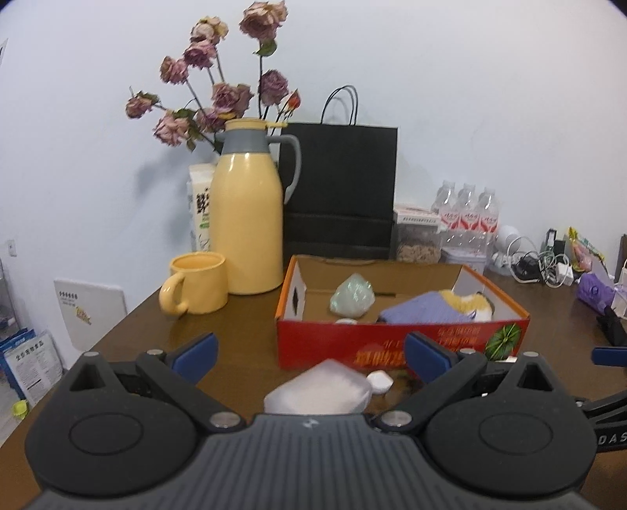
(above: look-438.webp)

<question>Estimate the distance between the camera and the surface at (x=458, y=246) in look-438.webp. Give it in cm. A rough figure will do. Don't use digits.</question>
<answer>Sixty-nine centimetres.</answer>
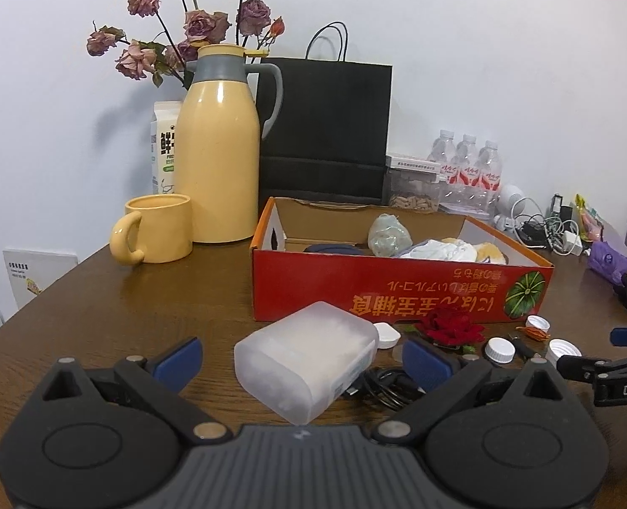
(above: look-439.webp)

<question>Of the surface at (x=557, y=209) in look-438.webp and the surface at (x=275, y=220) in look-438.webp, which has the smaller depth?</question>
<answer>The surface at (x=275, y=220) in look-438.webp.</answer>
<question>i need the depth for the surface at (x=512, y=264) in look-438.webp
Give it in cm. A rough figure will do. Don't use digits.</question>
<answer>Seventy centimetres.</answer>
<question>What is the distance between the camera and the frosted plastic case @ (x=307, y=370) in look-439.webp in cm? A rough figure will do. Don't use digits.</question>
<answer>Seventeen centimetres.</answer>
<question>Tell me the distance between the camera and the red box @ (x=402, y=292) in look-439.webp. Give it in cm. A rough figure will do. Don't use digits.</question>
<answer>Twenty-eight centimetres.</answer>
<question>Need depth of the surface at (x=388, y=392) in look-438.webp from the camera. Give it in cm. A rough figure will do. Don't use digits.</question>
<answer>Twenty-nine centimetres.</answer>
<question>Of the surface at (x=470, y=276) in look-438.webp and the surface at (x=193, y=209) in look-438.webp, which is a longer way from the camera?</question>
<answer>The surface at (x=193, y=209) in look-438.webp.</answer>
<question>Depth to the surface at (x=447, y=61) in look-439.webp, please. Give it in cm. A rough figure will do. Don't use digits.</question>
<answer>Sixty centimetres.</answer>
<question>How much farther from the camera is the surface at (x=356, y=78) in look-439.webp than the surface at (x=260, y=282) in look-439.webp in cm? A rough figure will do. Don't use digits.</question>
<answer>Twenty-six centimetres.</answer>
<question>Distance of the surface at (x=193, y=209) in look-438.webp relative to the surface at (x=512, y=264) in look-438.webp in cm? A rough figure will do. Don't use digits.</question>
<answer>Eighty-five centimetres.</answer>
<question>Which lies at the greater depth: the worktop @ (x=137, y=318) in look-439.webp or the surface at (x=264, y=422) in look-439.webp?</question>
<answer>The worktop @ (x=137, y=318) in look-439.webp.</answer>
